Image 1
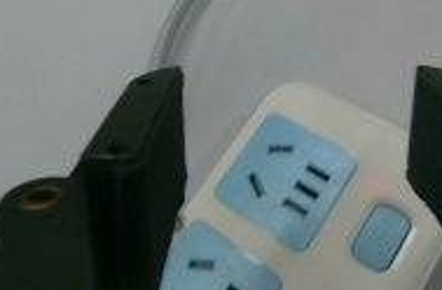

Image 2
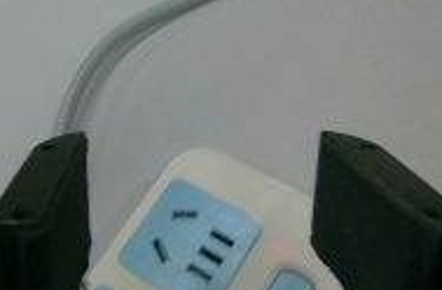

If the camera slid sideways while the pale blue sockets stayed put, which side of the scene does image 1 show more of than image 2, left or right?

Left.

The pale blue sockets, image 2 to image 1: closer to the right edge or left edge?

Right edge.

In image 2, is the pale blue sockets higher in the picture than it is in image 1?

No.

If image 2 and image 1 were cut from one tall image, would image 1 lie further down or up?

Down.

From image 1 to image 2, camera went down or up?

Up.

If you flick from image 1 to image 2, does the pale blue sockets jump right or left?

Left.

